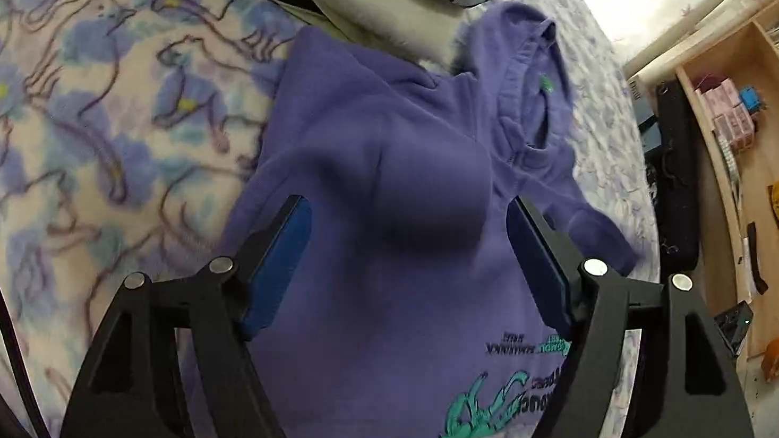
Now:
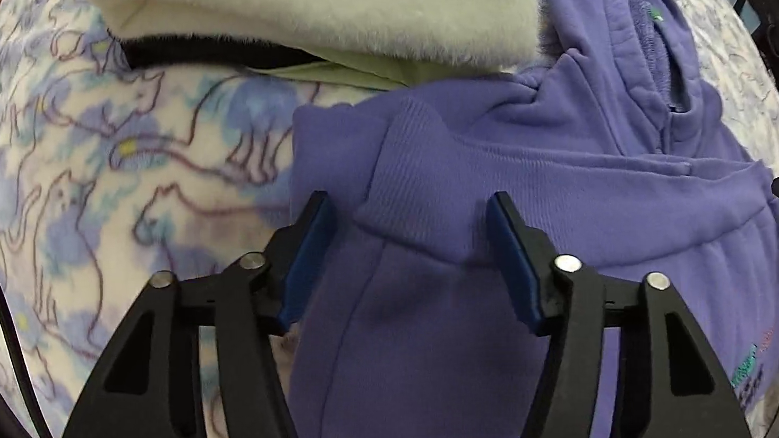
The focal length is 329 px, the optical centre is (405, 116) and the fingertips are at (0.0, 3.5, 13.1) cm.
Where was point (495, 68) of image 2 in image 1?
[416, 58]
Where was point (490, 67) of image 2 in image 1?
[414, 56]
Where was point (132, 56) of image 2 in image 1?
out of view
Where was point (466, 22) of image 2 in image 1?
[412, 25]
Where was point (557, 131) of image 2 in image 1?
[441, 113]
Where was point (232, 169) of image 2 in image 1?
[244, 45]
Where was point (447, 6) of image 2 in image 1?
[406, 12]
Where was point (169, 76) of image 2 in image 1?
out of view
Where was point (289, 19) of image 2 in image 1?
out of view
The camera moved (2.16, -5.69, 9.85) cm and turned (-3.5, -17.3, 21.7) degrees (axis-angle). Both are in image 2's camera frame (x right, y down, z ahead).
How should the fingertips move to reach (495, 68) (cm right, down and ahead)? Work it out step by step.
Match in image 1: (416, 58)
Lens distortion: small
With the camera's turn undone = (416, 58) rotated by (3.5, 17.3, -21.7) degrees = (490, 15)
Disparity in y = 15 - 68 = -53 px
Pixels from centre = 15 - 116 = -101 px
Depth = (focal length · move down - pixels from centre · move ahead) / disparity = (329 · (-5.69) - (-101) · 9.85) / (-53) = (-1872.01 - (-994.85)) / (-53) = -877.16 / (-53) = 16.6 cm
Right of the camera = (x - centre x) · depth / focal length = (495 - 405) · 16.6 / 329 = 4.5 cm
Down from the camera = (y - centre y) · depth / focal length = (68 - 116) · 16.6 / 329 = -2.4 cm
Offset = (right, down, depth) - fingertips = (4.5, -2.4, 16.6) - (0.0, 3.5, 13.1) = (4.5, -5.9, 3.5) cm
Would the fingertips close on that exact spot? no
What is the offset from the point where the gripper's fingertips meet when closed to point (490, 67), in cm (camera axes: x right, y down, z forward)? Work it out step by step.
Match in image 1: (414, 56)
Lens distortion: small
With the camera's turn undone = (414, 56) rotated by (3.5, 17.3, -21.7) degrees = (487, 14)
Disparity in y = 14 - 67 = -53 px
Pixels from centre = 14 - 116 = -102 px
Depth = (focal length · move down - pixels from centre · move ahead) / disparity = (329 · (-5.69) - (-102) · 9.85) / (-53) = (-1872.01 - (-1004.7)) / (-53) = -867.31 / (-53) = 16.4 cm
Right of the camera ≈ 4.4 cm
Down from the camera ≈ -2.5 cm
Offset = (right, down, depth) - fingertips = (4.4, -2.5, 16.4) - (0.0, 3.5, 13.1) = (4.4, -6.0, 3.3) cm
Would the fingertips close on that exact spot? no
